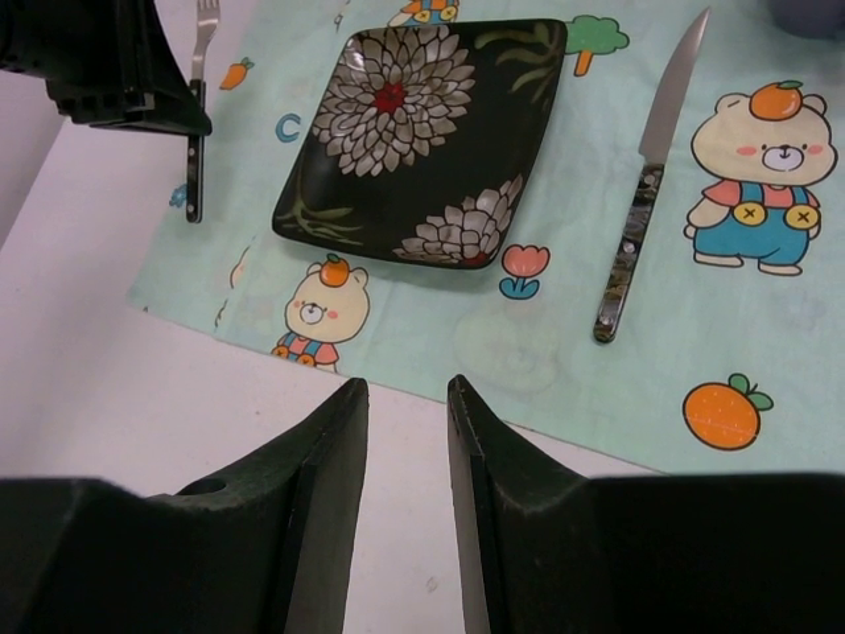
Would the gripper have to move left or right to meet the fork at <192, 211>?
1: left
2: right

1

In the left-right direction, how far is the knife at <662, 124> from the fingers?
1: right 156 mm
2: left 156 mm

1

How far from the tips of my gripper is the dark square flower plate at <415, 161>?
1: 277 mm
2: 127 mm

1

How much farther forward along the gripper's axis is the knife at <662, 124> than the fingertips?
1: 457 mm
2: 222 mm
3: 1926 mm
4: 938 mm

2

Depth to the fork at <192, 211>, please.
1: 275 mm
2: 169 mm
3: 104 mm
4: 446 mm

4

